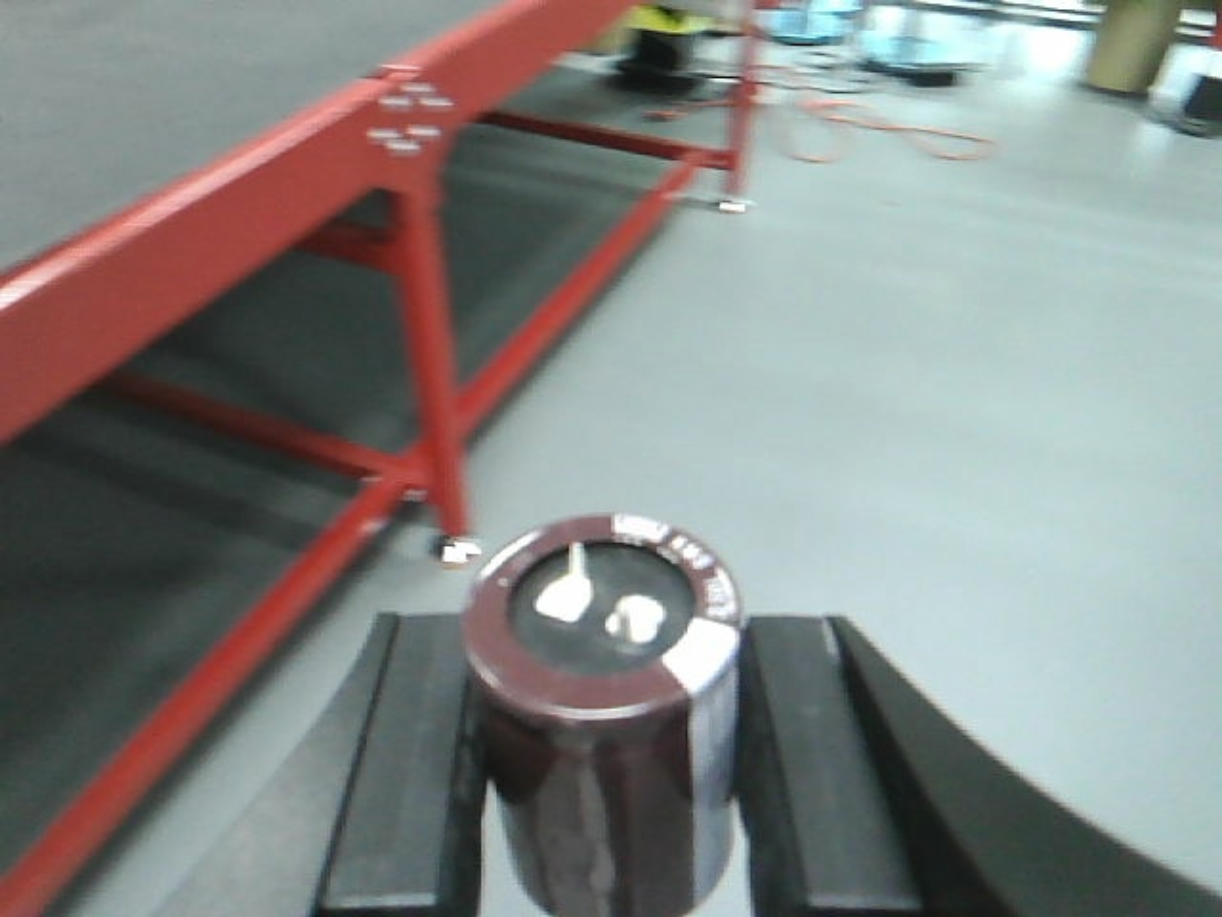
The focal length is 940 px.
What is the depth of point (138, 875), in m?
1.004
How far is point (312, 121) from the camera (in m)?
1.025
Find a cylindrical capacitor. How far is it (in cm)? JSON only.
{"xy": [604, 621], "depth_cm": 11.5}
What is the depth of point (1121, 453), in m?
1.753
